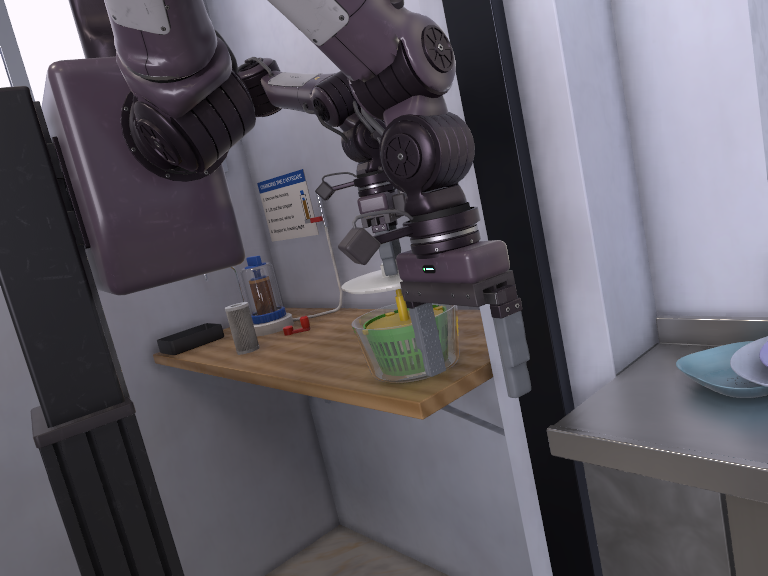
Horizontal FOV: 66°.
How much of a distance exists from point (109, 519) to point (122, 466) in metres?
0.066

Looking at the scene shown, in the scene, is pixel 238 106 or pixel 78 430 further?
pixel 78 430

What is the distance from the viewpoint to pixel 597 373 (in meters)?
0.815

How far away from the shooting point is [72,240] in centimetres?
71.9

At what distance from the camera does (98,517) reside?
28.78 inches

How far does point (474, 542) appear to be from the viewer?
5.152 feet

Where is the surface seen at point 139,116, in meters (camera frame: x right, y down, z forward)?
(-0.250, -0.175, 0.604)

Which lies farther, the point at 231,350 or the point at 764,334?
the point at 231,350

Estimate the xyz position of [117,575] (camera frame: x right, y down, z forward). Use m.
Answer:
(-0.335, 0.362, 0.744)

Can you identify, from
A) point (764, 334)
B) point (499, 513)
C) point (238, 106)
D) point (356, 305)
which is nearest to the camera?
point (238, 106)

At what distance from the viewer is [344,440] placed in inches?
75.19

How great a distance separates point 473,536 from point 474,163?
1.114 metres

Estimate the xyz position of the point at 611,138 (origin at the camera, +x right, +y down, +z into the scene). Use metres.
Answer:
(0.308, -0.202, 0.801)

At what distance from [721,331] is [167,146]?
740 mm

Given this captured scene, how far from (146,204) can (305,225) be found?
41.33 inches

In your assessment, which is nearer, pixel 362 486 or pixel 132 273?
pixel 132 273

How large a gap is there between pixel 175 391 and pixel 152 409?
79 millimetres

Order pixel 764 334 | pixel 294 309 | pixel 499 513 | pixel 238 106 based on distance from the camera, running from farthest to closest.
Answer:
pixel 294 309
pixel 499 513
pixel 764 334
pixel 238 106

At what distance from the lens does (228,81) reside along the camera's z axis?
0.604 m

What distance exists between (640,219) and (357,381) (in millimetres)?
516

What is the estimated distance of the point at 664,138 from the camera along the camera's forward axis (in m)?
0.806

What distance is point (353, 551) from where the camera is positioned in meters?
1.911

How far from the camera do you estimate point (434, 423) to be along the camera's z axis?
155.6cm
